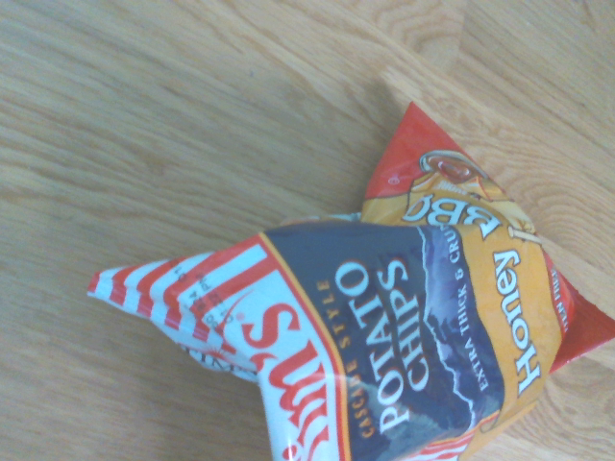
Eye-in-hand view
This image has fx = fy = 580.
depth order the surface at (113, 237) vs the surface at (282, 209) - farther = surface at (282, 209)
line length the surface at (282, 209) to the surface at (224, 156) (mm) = 29
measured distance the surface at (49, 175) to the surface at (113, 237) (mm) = 26
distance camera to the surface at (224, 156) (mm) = 208
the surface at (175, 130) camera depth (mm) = 200
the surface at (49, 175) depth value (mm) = 176
